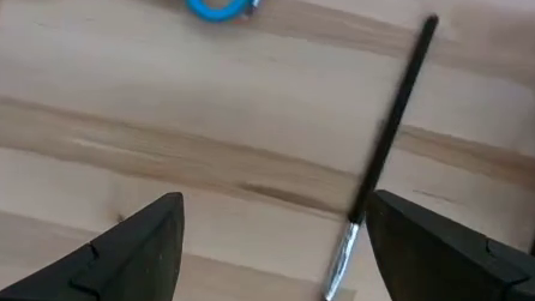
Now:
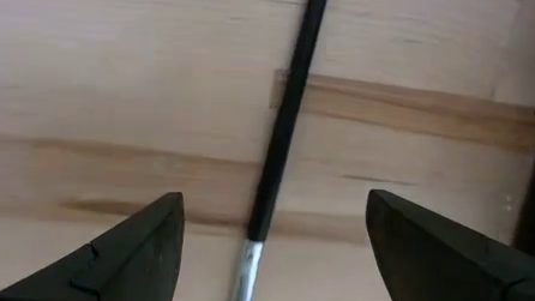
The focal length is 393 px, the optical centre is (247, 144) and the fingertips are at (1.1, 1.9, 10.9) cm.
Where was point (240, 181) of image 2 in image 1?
[349, 186]
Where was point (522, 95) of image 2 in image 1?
out of view
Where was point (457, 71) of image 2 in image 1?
[496, 131]
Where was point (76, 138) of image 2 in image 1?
[255, 146]
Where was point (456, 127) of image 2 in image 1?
[492, 168]
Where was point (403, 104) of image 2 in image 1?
[459, 150]
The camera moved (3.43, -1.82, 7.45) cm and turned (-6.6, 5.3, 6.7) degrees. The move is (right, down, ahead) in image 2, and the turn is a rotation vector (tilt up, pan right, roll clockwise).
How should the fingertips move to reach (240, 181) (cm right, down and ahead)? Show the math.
Same point in image 1: (349, 186)
Lens distortion: small
Without the rotation = (349, 186) rotated by (6.6, -5.3, -6.7) degrees = (312, 130)
Disparity in x = 312 - 240 = 72 px
Pixels from centre = 312 - 247 = 65 px
Depth = (focal length * move right - pixels from centre * move ahead) / disparity = (393 * 3.43 - 65 * 7.45) / 72 = (1347.99 - 484.25) / 72 = 863.74 / 72 = 12.0 cm
Right of the camera = (x - centre x) * depth / focal length = (240 - 247) * 12.0 / 393 = -0.2 cm
Down from the camera = (y - centre y) * depth / focal length = (181 - 144) * 12.0 / 393 = 1.1 cm
Offset = (right, down, depth) - fingertips = (-0.2, 1.1, 12.0) - (1.1, 1.9, 10.9) = (-1.3, -0.8, 1.1) cm
Would closing now pinch that exact spot? maybe
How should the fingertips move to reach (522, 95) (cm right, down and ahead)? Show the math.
Same point in image 1: out of view, so can't triangulate
Depth by eye ≈ 12.1 cm
Right of the camera = (x - centre x) * depth / focal length = (522 - 247) * 12.1 / 393 = 8.5 cm
Down from the camera = (y - centre y) * depth / focal length = (95 - 144) * 12.1 / 393 = -1.5 cm
Offset = (right, down, depth) - fingertips = (8.5, -1.5, 12.1) - (1.1, 1.9, 10.9) = (7.4, -3.4, 1.2) cm
Would closing now pinch that exact spot? no
